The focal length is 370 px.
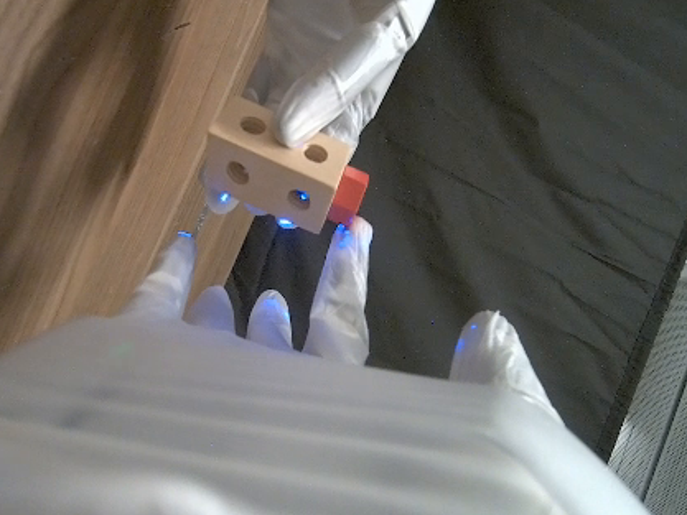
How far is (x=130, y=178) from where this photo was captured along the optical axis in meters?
0.29

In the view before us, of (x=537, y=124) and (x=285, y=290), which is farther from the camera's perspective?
(x=537, y=124)

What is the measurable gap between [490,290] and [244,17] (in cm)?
62.6

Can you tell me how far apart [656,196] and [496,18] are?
18.48 inches

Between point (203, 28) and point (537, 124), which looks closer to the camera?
point (203, 28)

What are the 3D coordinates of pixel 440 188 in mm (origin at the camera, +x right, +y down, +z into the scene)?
(191, -127, 784)

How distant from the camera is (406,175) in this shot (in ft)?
2.55

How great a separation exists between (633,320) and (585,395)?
0.17m

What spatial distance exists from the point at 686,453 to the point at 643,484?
16.6 cm

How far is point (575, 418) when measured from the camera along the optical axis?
768 mm

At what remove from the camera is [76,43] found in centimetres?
19.7

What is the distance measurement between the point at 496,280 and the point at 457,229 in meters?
0.12

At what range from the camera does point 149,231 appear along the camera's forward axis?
0.34 m

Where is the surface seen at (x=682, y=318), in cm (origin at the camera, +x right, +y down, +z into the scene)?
(124.2, 21.8, 150.8)

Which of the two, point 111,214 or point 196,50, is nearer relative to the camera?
point 111,214

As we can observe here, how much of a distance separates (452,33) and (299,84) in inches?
30.54

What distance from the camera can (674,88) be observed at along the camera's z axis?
86.2 cm

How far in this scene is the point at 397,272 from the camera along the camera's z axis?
0.75m

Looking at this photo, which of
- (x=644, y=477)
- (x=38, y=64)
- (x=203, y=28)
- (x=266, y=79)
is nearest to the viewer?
(x=38, y=64)

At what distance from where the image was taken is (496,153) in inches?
31.82

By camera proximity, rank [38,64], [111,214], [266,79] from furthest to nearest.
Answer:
[111,214] → [266,79] → [38,64]

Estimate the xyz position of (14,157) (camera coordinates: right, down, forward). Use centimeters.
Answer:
(-17.6, -5.0, 18.0)

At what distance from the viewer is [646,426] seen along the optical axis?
142.6 cm
